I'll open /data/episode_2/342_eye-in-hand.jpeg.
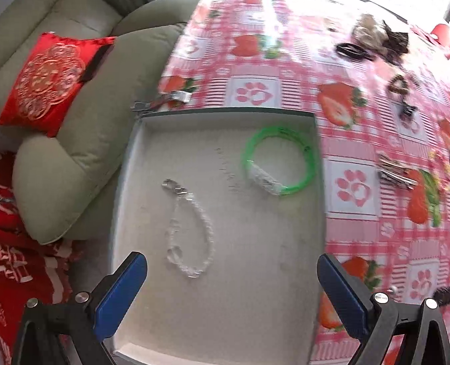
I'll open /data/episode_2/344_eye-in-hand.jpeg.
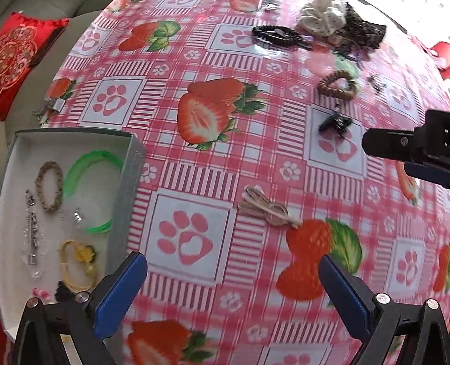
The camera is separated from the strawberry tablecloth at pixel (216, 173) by 17.8 centimeters.
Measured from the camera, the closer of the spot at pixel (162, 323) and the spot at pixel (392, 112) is the spot at pixel (162, 323).
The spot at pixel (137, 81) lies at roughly 20.4 centimeters from the camera.
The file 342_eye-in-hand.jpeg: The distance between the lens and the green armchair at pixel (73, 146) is 42.6 centimeters.
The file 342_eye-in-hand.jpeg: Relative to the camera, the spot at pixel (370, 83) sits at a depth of 24.4 centimeters.
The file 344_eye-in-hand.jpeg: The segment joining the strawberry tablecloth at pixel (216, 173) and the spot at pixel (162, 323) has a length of 14.6 centimeters.
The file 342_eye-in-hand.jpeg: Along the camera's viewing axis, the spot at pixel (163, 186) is 23.0 centimeters out.
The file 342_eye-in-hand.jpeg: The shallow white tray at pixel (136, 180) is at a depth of 22.9 centimeters.
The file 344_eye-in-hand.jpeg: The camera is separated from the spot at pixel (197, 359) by 13.9 centimeters.
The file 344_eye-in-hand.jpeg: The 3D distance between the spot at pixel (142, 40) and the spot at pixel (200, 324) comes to 34.6 centimeters.
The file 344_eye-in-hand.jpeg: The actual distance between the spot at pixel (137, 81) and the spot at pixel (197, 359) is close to 30.1 centimeters.
